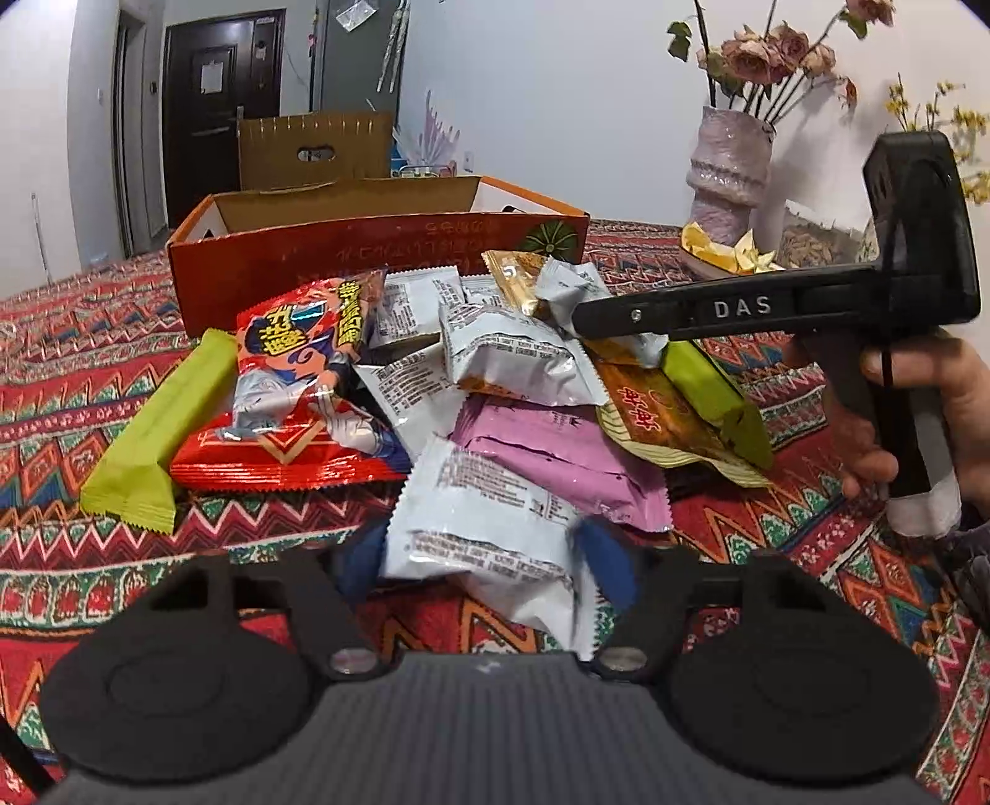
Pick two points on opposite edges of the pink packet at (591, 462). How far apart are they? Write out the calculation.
Physical span ≈ 9.5 cm
Edges: (469, 398), (668, 502)
Span in pixels = sqrt((668 - 469)^2 + (502 - 398)^2) = 225 px
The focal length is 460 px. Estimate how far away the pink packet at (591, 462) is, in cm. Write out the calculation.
Depth = focal length * physical span / span in pixels = 460 * 9.5 / 225 = 19.4 cm
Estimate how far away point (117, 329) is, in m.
0.28
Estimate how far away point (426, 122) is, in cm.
208.9
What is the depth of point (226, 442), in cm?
16.2
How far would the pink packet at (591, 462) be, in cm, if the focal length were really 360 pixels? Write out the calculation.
Depth = focal length * physical span / span in pixels = 360 * 9.5 / 225 = 15.2 cm
